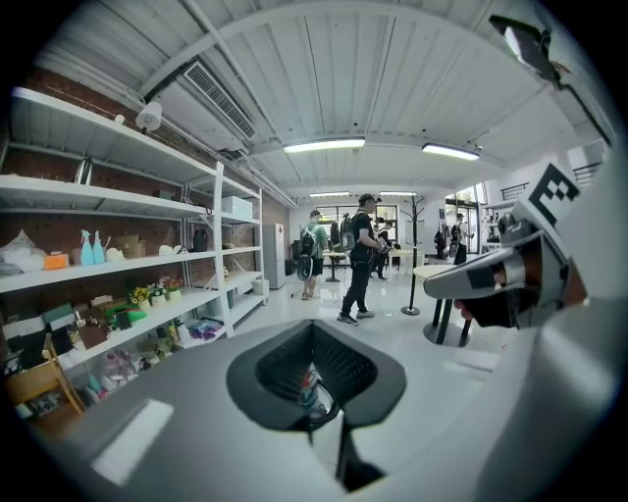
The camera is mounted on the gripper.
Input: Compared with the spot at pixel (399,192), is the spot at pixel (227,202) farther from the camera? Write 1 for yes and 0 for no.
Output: 0
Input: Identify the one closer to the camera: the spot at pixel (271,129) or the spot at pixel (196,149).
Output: spot at pixel (196,149)
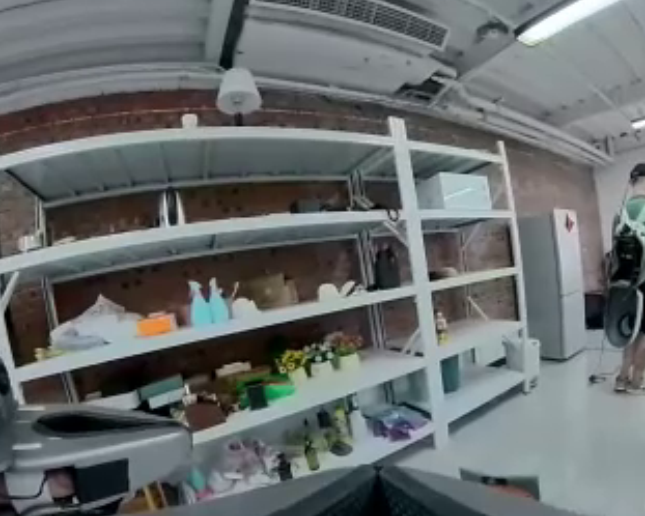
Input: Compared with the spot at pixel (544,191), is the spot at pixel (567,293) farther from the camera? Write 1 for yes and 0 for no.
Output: 0
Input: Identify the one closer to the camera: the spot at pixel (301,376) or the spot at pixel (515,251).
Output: spot at pixel (301,376)
